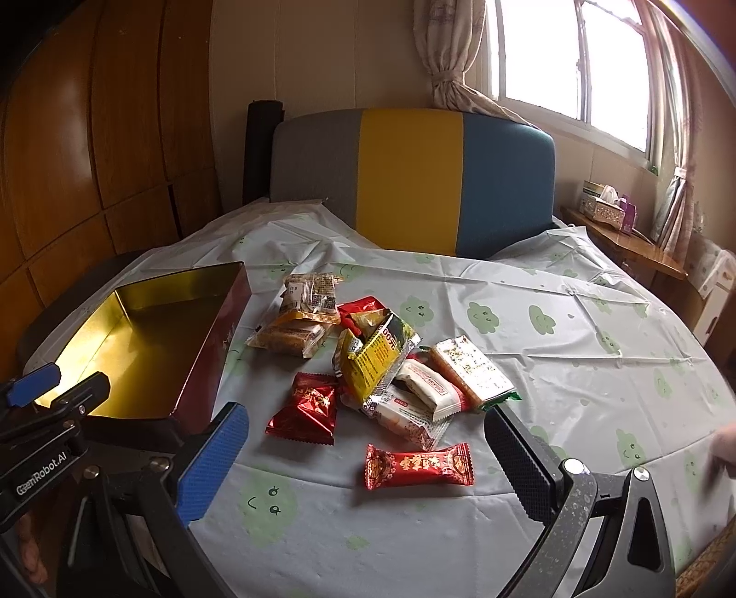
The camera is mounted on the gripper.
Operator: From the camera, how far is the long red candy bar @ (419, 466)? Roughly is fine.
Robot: ~0.18 meters
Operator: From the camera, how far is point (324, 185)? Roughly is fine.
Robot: ~0.97 meters
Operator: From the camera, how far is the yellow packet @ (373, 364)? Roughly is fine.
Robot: ~0.23 meters
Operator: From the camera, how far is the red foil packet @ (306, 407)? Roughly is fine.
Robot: ~0.21 meters
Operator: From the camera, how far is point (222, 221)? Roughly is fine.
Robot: ~0.79 meters
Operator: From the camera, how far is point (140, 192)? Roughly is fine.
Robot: ~0.80 meters
